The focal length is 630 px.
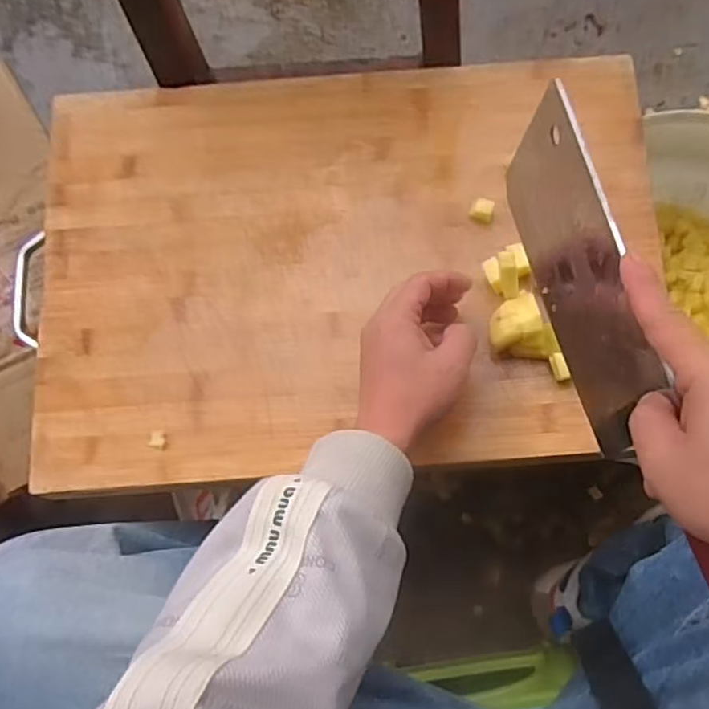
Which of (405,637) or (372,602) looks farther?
(405,637)

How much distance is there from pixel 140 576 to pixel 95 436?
0.142 metres

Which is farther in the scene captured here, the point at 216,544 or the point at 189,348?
the point at 189,348

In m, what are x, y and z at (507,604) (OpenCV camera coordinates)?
(0.194, 0.316, 0.735)

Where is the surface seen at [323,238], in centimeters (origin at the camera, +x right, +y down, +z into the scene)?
(-1.8, -8.8, 54.1)

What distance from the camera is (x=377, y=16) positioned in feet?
3.384

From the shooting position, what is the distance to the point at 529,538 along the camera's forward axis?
75.2cm

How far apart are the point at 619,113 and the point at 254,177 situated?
302 millimetres

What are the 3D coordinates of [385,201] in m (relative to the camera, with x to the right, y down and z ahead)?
(0.031, -0.120, 0.547)

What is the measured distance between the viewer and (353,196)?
0.551 meters

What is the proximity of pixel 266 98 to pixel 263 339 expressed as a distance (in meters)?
0.216

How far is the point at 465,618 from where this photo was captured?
74.6 cm

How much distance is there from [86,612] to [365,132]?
41.9cm

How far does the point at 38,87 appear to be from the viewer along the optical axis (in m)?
1.104

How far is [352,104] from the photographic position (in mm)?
581

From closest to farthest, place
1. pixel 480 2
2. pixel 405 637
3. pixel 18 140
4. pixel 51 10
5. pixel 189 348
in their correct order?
pixel 189 348
pixel 18 140
pixel 405 637
pixel 480 2
pixel 51 10

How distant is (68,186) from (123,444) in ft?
0.742

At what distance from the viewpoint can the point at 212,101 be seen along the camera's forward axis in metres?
0.606

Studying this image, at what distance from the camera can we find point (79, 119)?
24.34 inches

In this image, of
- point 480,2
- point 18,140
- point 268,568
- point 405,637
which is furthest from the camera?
point 480,2

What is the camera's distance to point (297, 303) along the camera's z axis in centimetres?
52.4

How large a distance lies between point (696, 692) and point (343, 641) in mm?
223
